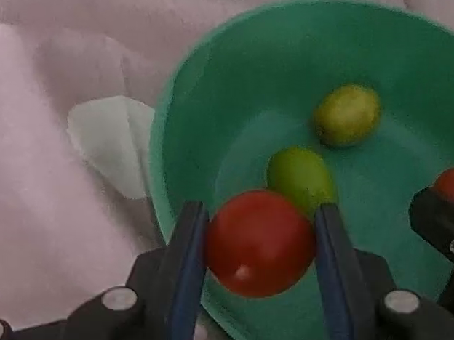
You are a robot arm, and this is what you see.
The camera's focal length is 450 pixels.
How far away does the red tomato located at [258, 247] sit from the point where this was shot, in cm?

About 10.6 centimetres.

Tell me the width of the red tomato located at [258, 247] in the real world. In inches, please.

About 1.1 inches.

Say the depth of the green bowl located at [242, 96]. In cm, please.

About 24.5 centimetres.

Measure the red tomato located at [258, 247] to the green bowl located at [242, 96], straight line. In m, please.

About 0.145 metres.

